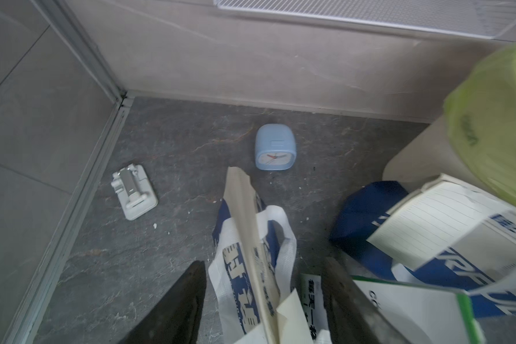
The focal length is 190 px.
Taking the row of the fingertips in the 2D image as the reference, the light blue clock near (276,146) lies above it.
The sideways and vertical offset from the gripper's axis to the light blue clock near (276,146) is 29 mm to the right and 71 mm down.
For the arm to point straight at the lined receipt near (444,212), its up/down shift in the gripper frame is 67 mm down.
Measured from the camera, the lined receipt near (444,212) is 232 mm away.
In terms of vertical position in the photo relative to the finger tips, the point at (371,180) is further up.
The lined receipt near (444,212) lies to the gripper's right.
